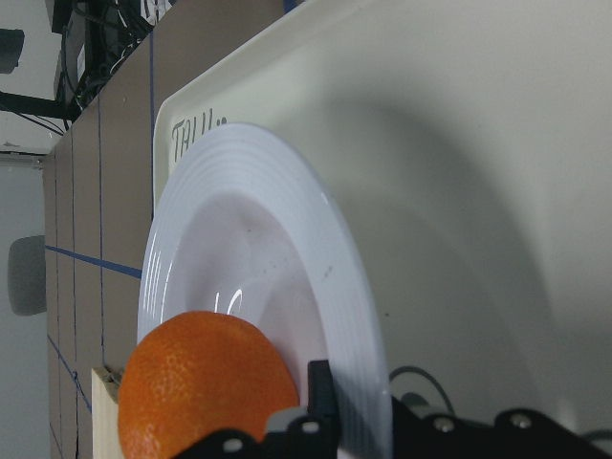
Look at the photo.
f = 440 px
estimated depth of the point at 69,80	36.2 in.
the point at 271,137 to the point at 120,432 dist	5.3 in.
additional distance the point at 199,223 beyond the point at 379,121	2.2 in.
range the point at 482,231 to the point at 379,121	2.5 in.
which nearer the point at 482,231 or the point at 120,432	The point at 482,231.
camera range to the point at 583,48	4.7 in.
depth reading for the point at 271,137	6.7 in.
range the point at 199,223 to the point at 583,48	7.2 in.
